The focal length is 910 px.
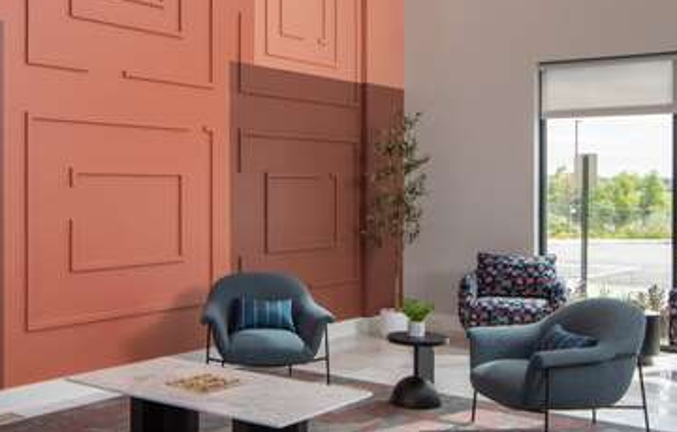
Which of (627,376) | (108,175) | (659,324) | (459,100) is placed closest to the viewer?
(627,376)

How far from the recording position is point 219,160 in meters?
7.14

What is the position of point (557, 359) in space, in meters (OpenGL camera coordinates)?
(1.12, -0.74, -4.77)

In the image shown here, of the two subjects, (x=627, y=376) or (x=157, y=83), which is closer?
(x=627, y=376)

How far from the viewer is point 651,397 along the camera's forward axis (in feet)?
20.8

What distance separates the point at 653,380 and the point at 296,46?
13.0ft

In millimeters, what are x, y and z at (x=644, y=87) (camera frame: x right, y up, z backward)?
(2605, 1095, -8136)

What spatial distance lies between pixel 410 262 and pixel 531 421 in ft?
12.5

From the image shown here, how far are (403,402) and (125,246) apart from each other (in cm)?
220

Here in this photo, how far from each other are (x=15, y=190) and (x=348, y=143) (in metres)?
3.83

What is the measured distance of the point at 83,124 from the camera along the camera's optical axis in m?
6.02

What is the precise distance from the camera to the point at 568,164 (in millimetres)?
8608

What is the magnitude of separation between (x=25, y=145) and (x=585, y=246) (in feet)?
16.8

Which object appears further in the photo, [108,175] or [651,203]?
[651,203]

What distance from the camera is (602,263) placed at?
8401 millimetres

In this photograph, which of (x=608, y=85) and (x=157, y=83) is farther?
(x=608, y=85)

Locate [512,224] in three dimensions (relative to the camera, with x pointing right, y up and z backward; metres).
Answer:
(1.61, -0.08, -8.67)

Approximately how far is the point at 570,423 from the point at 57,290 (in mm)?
3326

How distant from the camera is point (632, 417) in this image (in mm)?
5756

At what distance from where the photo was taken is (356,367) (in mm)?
7267

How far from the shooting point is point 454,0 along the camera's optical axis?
899cm

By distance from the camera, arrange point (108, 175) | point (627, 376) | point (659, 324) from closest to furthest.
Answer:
point (627, 376) → point (108, 175) → point (659, 324)

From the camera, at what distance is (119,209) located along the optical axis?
628 cm
